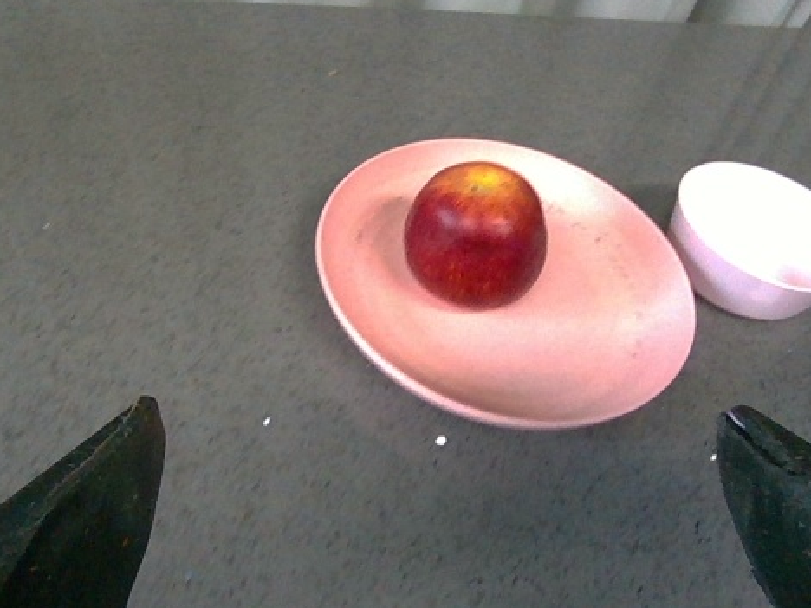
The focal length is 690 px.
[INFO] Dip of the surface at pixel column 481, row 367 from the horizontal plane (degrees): 1
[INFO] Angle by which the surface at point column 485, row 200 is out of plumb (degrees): 76
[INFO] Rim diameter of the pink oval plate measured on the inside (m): 0.211
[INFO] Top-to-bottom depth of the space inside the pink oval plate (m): 0.024
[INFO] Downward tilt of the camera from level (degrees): 47
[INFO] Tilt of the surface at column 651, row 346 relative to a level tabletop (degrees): 37
